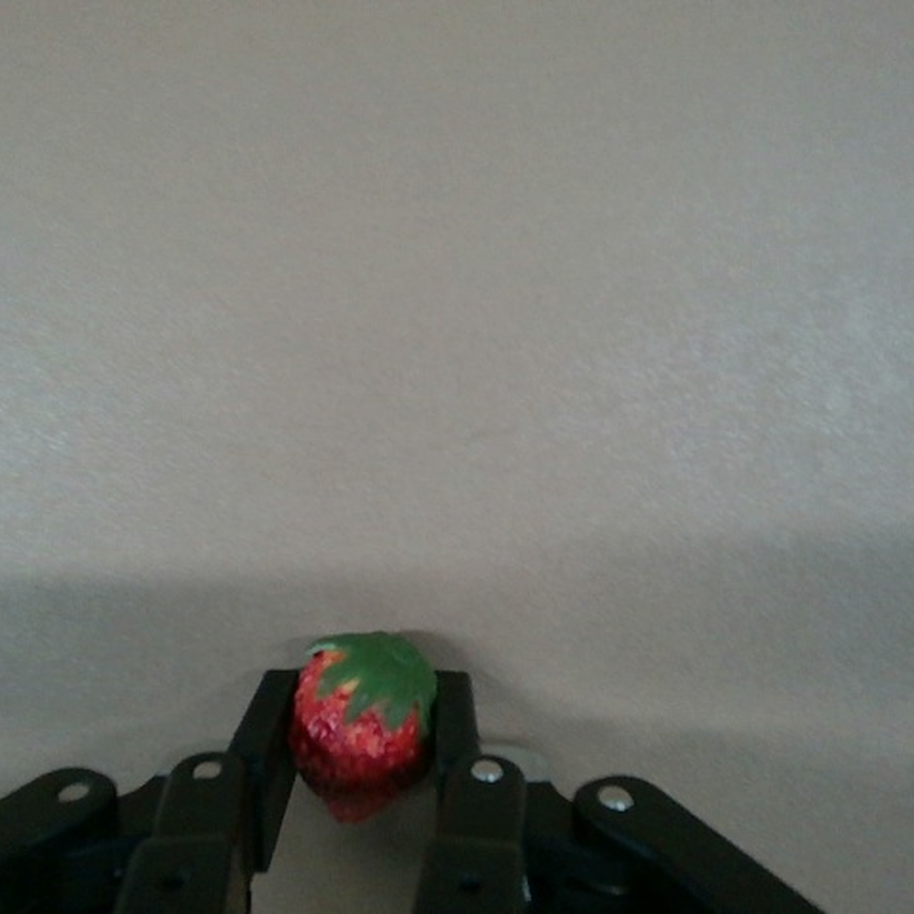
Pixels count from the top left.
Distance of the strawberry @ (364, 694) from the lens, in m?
The strawberry @ (364, 694) is at a depth of 0.131 metres.
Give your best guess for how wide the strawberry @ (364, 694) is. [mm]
A grasp on the strawberry @ (364, 694) requires a jaw opening of about 25 millimetres.
